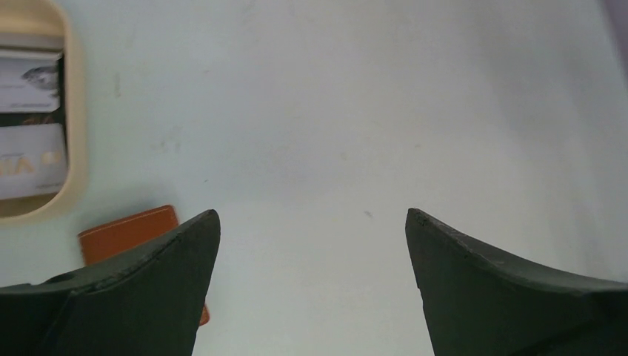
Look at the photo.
Please indicate whether the white VIP card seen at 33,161 is to the left or right of the robot's gripper in the image. Format: JSON
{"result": "left"}

Hey, if I nudge the gripper 100 mm forward, are the fingertips going to end up past the white VIP card? Format: JSON
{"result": true}

Answer down or up: on screen, which way is the beige oval tray seen at 29,16 from the leather cover seen at 116,236? Format: JSON
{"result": "up"}

Toward which side of the photo does the leather cover seen at 116,236 have to be moved to sit in line with the gripper? Format: JSON
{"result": "right"}

In camera terms, the target is the beige oval tray seen at 29,16: what left/right, up/down and forward/back move should the white VIP card seen at 33,161 make to get there? In mm, please. A rough figure will do. Count right and up and forward as positive. Format: JSON
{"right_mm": -18, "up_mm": 121, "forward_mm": 18}

